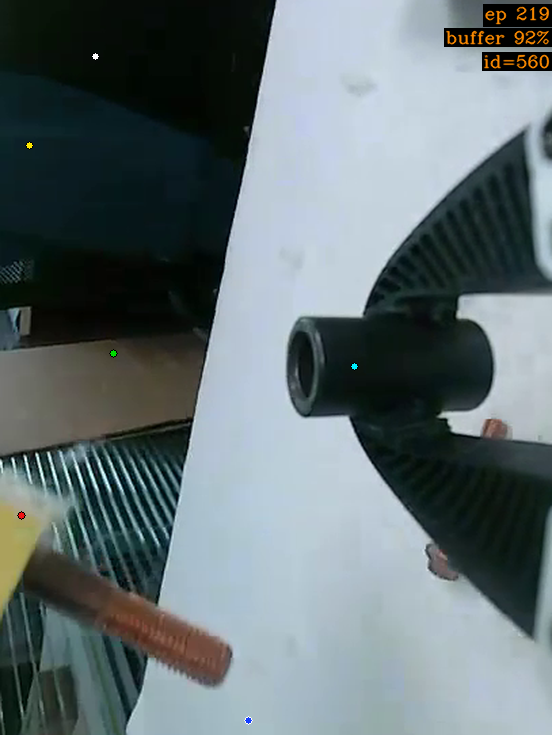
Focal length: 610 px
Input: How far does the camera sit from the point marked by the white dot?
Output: 47.7 cm.
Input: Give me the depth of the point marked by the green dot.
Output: 133.8 cm.
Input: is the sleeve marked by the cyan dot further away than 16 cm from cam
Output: No.
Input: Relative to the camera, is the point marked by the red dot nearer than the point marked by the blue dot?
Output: Yes.
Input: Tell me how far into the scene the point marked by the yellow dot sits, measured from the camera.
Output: 40.4 cm.
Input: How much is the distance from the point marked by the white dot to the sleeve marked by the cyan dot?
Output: 46.5 cm.
